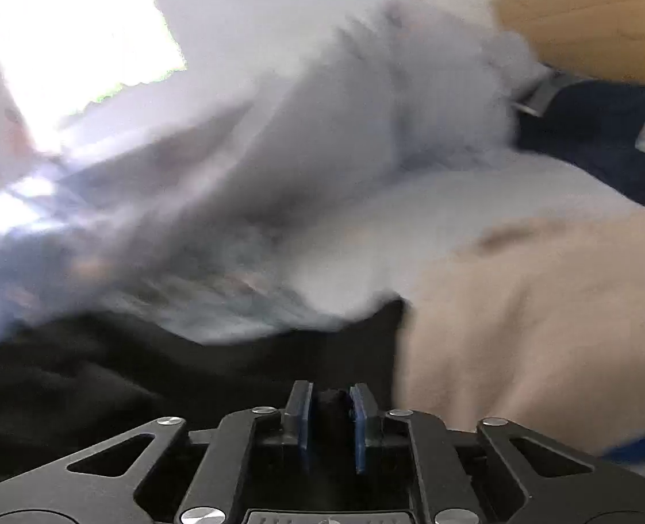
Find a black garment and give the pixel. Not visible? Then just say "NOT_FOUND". (106, 376)
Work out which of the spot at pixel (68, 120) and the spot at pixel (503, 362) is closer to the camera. The spot at pixel (503, 362).
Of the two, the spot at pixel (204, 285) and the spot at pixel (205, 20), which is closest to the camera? The spot at pixel (204, 285).
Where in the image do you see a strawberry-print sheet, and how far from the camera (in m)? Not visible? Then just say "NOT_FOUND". NOT_FOUND
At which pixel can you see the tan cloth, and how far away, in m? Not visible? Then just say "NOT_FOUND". (595, 319), 0.211 meters
